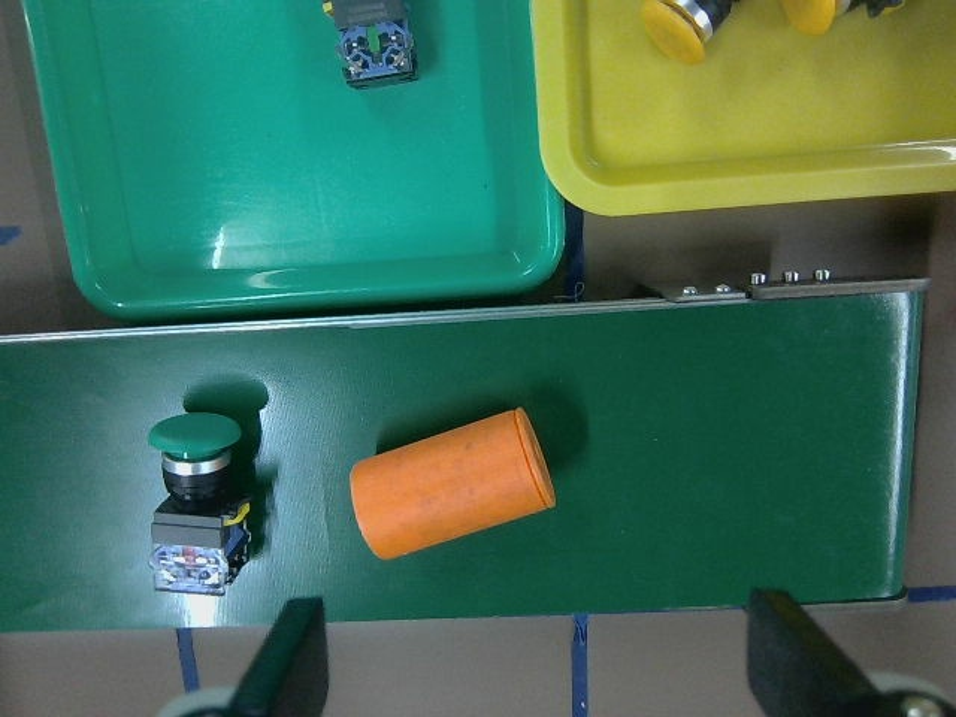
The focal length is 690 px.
(1) Can u tell how long the domed green cap near (190, 436) is
Solution: ~1.6 inches
(2) Would you say the smooth orange cylinder near (469, 478) is wider than 3 inches? (Y/N)
Solution: N
(3) Roughly how long would you say the smooth orange cylinder near (469, 478) is?
Solution: ~3.3 inches
